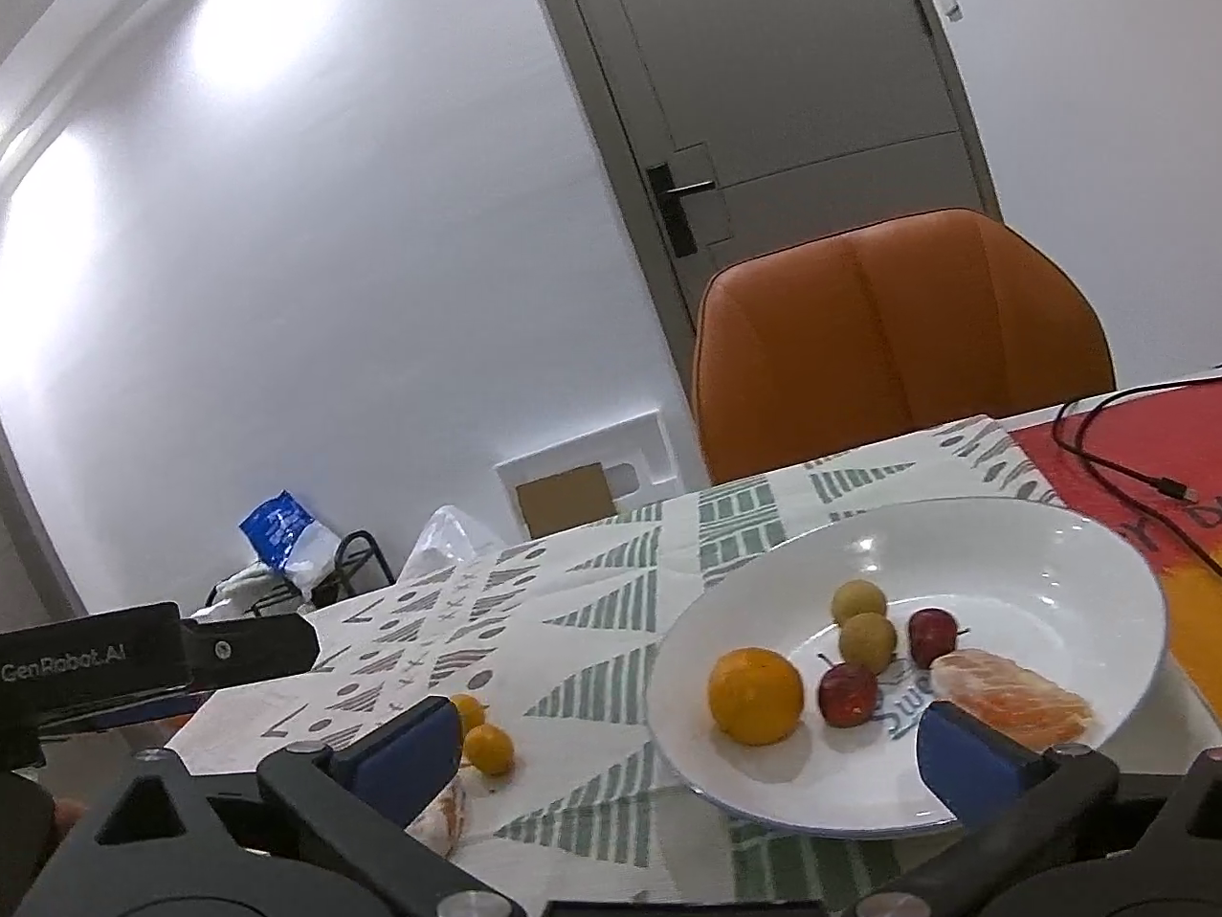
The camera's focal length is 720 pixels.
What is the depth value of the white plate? 28.1 cm
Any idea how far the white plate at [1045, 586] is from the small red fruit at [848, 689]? 10.1 cm
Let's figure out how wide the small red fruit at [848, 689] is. 2.4 cm
